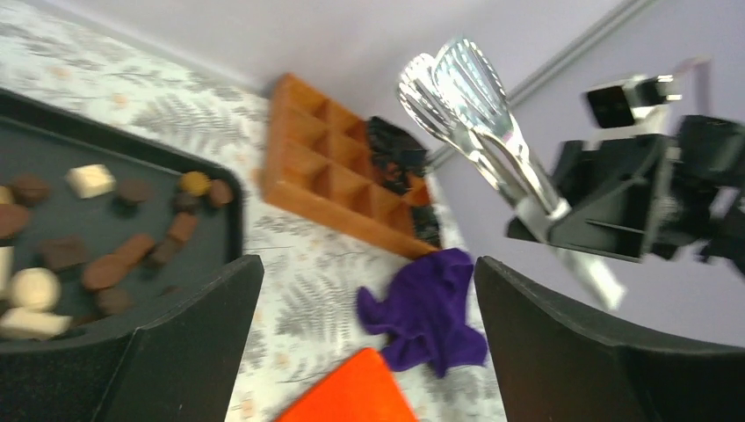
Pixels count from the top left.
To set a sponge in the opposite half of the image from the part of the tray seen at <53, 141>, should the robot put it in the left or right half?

right

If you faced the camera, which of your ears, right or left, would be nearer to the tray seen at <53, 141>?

right

